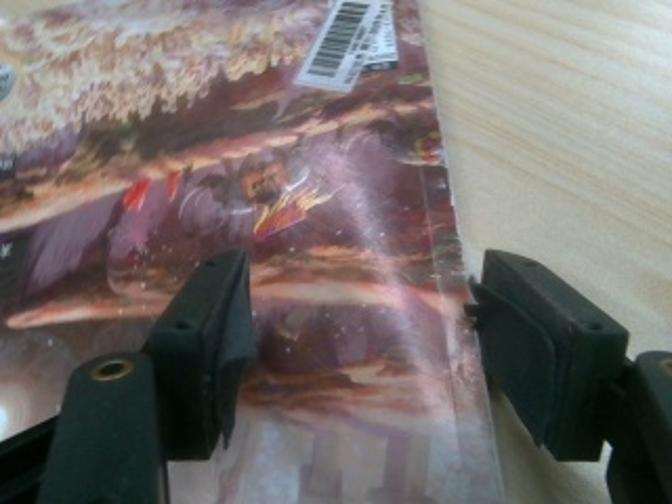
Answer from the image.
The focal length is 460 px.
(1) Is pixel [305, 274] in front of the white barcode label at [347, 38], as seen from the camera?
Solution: yes
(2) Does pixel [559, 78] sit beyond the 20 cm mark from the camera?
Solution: no
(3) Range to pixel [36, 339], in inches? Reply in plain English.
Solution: Seen from the camera, pixel [36, 339] lies at a depth of 4.5 in.
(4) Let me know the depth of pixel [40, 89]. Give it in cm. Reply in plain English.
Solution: Pixel [40, 89] is at a depth of 16.2 cm.
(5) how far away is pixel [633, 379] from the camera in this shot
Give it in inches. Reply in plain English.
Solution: Along the camera's viewing axis, pixel [633, 379] is 2.5 in out.
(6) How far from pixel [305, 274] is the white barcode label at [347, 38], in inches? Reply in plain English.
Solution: The real-world distance between the white barcode label at [347, 38] and pixel [305, 274] is approximately 3.2 in.
